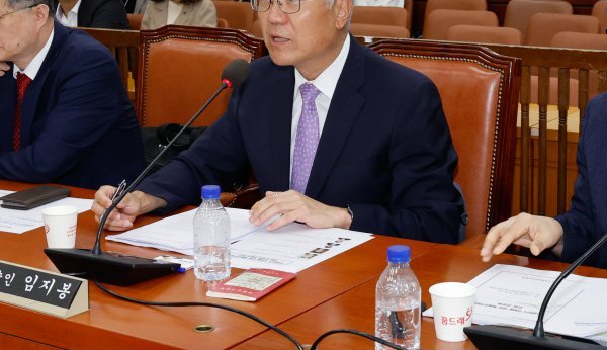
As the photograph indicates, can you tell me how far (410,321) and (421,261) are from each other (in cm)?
39

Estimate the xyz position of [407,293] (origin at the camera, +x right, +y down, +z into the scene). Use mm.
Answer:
(144, 165, 1526)

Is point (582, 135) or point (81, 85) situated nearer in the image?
point (582, 135)

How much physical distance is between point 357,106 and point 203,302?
0.75 meters

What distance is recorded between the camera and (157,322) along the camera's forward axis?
1.61 meters

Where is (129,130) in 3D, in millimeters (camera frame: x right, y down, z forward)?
(-454, -115, 2865)

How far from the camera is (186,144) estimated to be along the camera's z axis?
295cm

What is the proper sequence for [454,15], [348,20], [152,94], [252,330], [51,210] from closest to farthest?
[252,330], [51,210], [348,20], [152,94], [454,15]

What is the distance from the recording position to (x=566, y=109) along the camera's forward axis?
3248 millimetres

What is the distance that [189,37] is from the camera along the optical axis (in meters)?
3.09

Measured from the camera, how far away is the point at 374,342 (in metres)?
1.51

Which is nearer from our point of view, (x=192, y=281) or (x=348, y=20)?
(x=192, y=281)

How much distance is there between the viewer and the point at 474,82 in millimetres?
2458

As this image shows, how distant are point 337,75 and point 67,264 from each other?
2.62 ft

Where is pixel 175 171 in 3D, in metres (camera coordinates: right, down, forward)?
(-0.28, -0.01, 2.38)

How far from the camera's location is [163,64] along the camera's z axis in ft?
10.3

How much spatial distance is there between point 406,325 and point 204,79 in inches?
65.7

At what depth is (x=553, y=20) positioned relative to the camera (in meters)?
5.78

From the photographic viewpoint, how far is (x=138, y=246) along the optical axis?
6.60ft

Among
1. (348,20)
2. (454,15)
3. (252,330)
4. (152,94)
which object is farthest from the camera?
(454,15)

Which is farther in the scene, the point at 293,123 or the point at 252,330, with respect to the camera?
the point at 293,123

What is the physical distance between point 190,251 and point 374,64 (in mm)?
640

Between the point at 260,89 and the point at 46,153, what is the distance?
569mm
